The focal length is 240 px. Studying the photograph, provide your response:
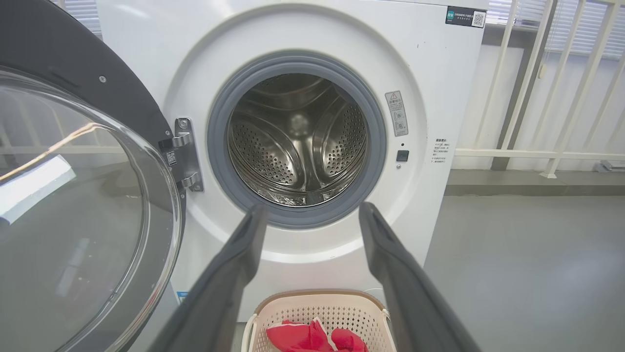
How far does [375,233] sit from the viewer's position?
0.277 ft

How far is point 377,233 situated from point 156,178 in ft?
1.04

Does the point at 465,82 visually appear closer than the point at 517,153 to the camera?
Yes

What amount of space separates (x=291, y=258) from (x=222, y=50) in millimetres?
430

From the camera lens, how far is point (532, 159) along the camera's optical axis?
1.60 meters

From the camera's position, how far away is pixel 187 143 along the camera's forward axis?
0.42m

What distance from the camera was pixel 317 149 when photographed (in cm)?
80.9

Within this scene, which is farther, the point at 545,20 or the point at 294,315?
the point at 545,20

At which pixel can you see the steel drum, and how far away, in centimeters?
(297, 141), 80.3 centimeters

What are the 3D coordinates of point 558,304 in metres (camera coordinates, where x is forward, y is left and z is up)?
(0.710, -0.765, -0.356)

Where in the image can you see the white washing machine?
(439, 74)

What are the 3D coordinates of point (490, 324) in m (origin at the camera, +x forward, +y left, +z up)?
(0.651, -0.495, -0.375)

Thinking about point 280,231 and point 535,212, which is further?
point 535,212

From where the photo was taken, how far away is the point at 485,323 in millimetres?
654

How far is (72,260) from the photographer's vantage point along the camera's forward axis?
0.25m

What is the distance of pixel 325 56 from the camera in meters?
0.39

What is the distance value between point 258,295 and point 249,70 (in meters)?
0.49

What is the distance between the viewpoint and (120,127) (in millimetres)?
250

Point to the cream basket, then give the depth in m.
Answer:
(341, 305), 0.580 m

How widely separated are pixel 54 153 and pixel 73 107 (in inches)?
1.92
